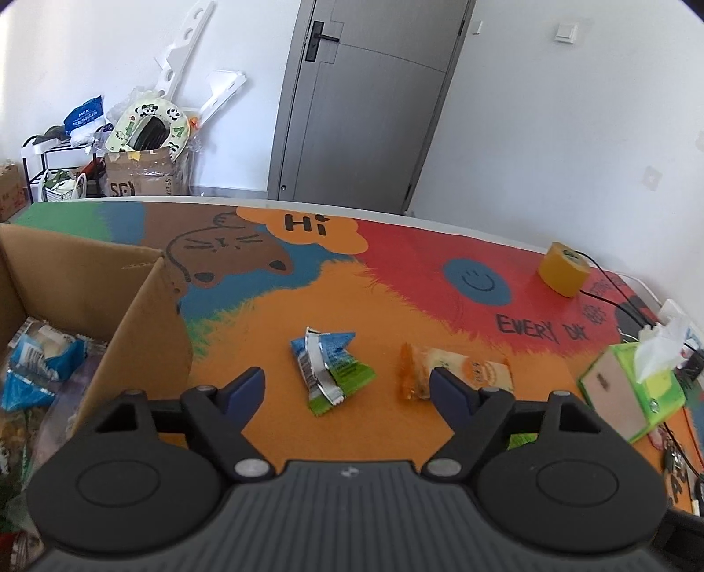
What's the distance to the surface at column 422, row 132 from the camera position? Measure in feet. roughly 5.4 ft
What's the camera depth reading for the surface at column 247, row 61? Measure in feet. roughly 4.1 ft
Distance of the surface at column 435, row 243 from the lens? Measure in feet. roughly 1.4 ft
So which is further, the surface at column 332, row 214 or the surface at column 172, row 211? the surface at column 332, row 214
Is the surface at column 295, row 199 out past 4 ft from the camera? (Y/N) Y
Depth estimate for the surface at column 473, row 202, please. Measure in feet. roughly 4.2 ft
